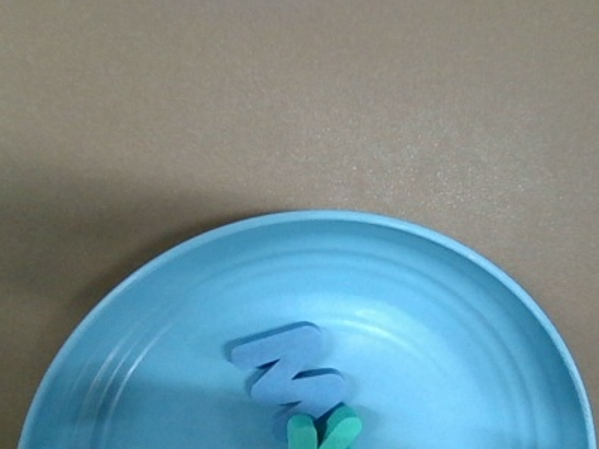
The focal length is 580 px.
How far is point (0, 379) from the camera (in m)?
0.198
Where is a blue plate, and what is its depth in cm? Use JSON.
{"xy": [461, 373], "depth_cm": 21.5}
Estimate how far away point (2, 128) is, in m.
0.189
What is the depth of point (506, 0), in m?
0.208
